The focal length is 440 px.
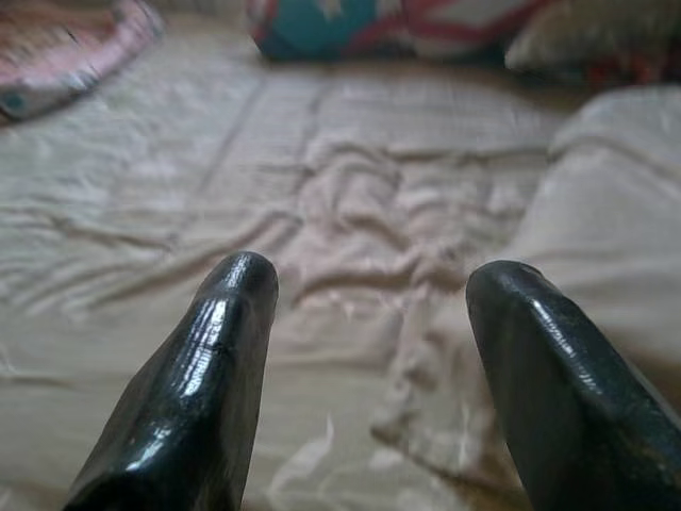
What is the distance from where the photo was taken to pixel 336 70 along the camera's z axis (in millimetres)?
1010

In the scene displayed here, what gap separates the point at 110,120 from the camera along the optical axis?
82.0 cm

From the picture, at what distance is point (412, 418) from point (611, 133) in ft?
1.57

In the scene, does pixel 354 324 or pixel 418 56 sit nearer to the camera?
pixel 354 324

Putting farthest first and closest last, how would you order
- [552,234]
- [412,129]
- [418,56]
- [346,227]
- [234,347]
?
[418,56] > [412,129] > [346,227] > [552,234] > [234,347]

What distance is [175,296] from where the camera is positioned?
1.556 ft

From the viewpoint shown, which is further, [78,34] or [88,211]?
[78,34]

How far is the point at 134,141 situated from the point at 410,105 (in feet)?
1.76

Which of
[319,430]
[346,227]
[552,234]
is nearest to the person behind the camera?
[319,430]

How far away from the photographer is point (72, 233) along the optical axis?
55.5cm

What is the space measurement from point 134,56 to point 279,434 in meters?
1.06

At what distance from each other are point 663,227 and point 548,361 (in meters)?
0.44

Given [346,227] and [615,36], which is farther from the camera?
[615,36]

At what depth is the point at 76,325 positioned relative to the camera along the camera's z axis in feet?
1.44

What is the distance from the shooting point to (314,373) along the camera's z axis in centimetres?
40.2

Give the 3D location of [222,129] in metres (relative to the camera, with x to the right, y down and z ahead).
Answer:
(-0.224, -0.237, 0.795)

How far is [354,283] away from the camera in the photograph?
1.618ft

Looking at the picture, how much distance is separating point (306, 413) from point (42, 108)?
2.724 ft

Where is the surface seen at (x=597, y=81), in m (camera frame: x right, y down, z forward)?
(0.563, -0.382, 0.919)

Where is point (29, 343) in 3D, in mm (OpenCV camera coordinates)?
(-314, 89, 422)

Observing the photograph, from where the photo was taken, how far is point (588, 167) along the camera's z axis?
1.675 feet

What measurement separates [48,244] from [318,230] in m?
0.35

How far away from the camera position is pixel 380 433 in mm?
354
